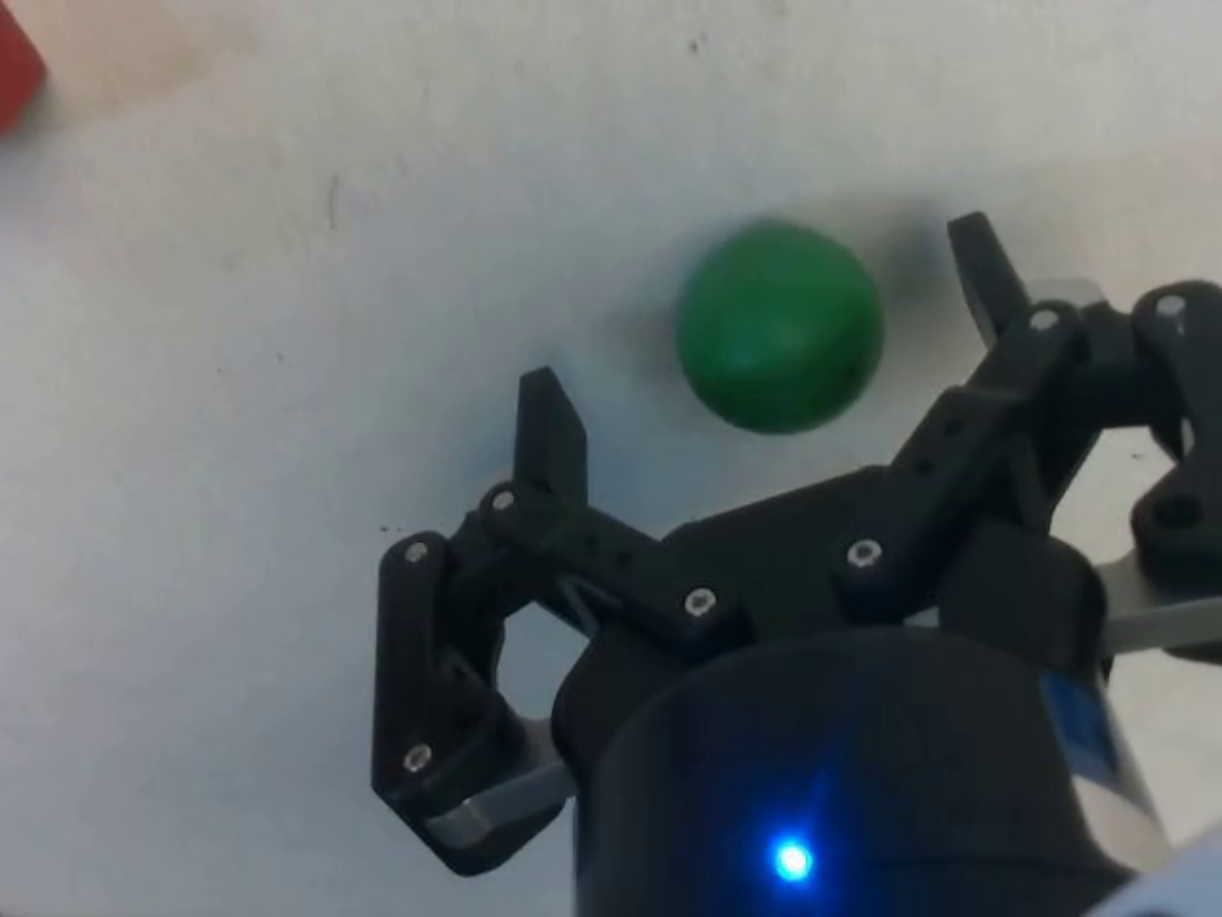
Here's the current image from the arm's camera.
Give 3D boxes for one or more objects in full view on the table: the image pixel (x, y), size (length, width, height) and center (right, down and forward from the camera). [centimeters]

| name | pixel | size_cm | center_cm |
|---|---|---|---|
| green ball | [779, 329] | [4.0, 2.8, 4.2] | [3.4, -3.1, 24.1] |

